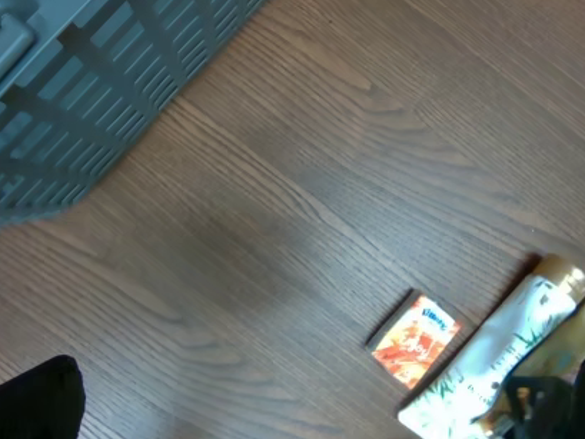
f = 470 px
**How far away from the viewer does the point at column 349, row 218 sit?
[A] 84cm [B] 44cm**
[B] 44cm

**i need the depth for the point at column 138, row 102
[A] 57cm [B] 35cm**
[B] 35cm

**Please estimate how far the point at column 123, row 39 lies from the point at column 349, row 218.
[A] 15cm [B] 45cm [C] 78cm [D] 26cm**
[D] 26cm

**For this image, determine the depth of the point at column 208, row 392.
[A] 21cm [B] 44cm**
[B] 44cm

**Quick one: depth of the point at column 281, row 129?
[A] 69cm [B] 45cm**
[B] 45cm

